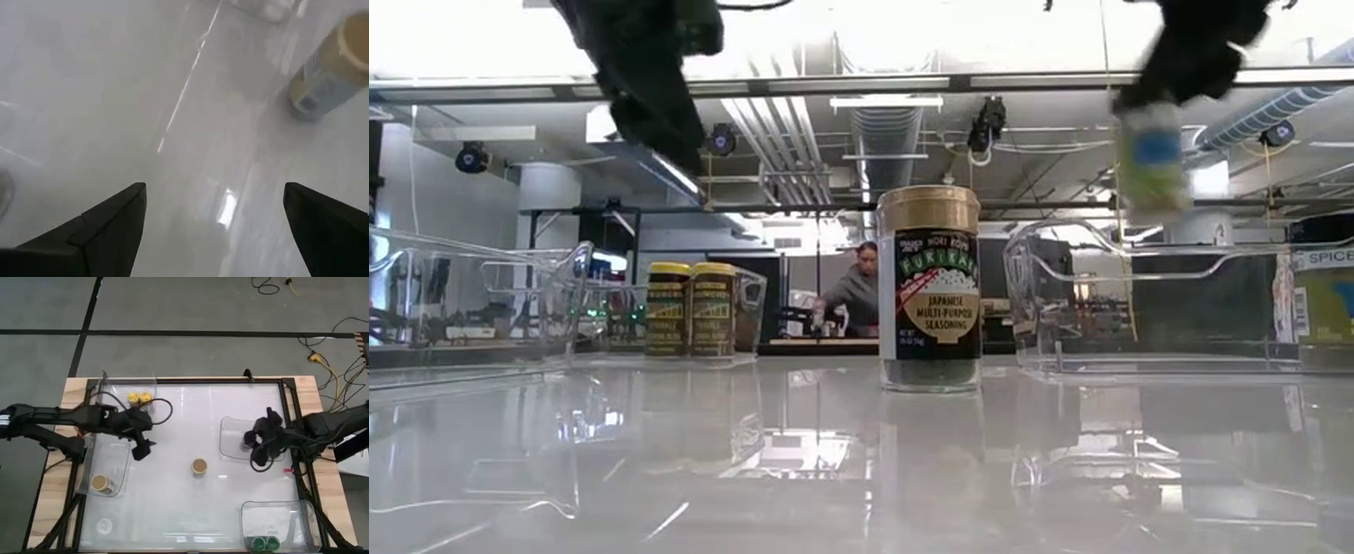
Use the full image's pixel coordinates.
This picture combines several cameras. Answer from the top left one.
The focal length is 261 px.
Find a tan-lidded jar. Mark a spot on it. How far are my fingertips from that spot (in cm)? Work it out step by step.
Where the fingertips would meet: at (216, 193), depth ≈ 11.0 cm
Tan-lidded jar: at (342, 60), depth ≈ 21.0 cm
Forward = object depth - fingertip depth = 21.0 - 11.0 = 10.0 cm
Right of the fingertips ≈ 11.2 cm
Down from the fingertips ≈ -9.0 cm
Straight-line distance = √(forward² + right² + down²) = √(10.0² + 11.2² + (-9.0)²) = 17.5 cm
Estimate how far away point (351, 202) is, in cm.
28.8
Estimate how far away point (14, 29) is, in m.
0.313
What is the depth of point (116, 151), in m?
0.283
